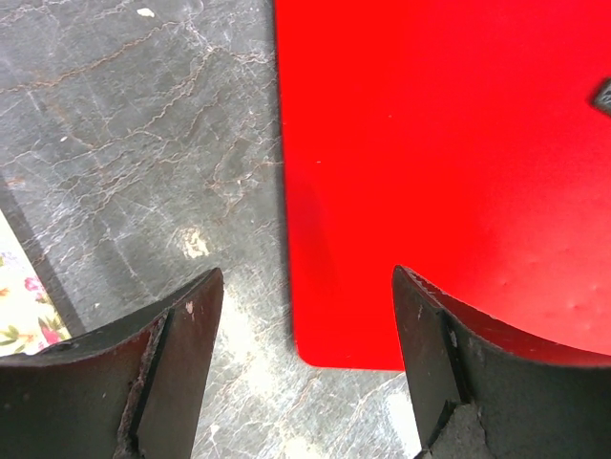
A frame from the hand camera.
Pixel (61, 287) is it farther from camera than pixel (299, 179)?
no
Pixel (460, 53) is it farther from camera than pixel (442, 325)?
yes
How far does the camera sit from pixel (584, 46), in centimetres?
18.3
